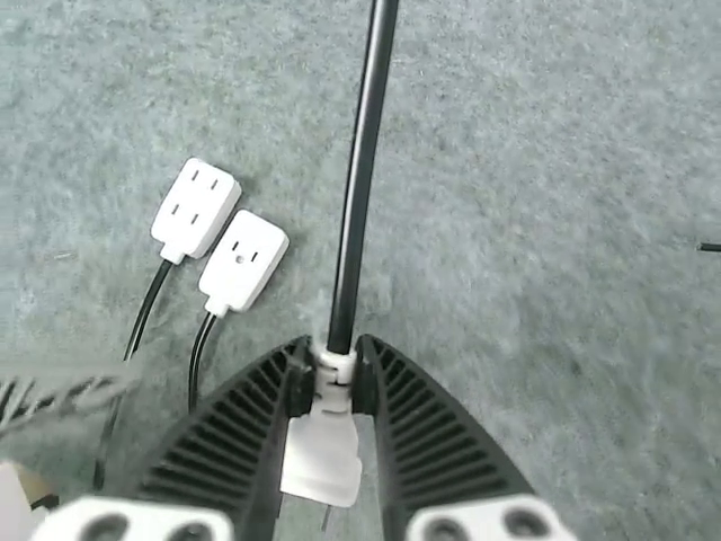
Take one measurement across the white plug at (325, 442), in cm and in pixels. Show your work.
Real span ≈ 3.7 cm
Edge pixels: (317, 501), (339, 355)
Span in pixels = √((339 - 317)² + (501 - 355)²) = 148 px
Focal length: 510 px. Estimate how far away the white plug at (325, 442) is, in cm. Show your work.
Depth = focal length · real span / span in pixels = 510 · 3.7 / 148 = 12.8 cm
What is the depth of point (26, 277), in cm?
29.2
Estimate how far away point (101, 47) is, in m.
0.304
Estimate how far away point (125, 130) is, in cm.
30.1
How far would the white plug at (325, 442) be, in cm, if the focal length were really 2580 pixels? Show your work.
Depth = focal length · real span / span in pixels = 2580 · 3.7 / 148 = 64.5 cm
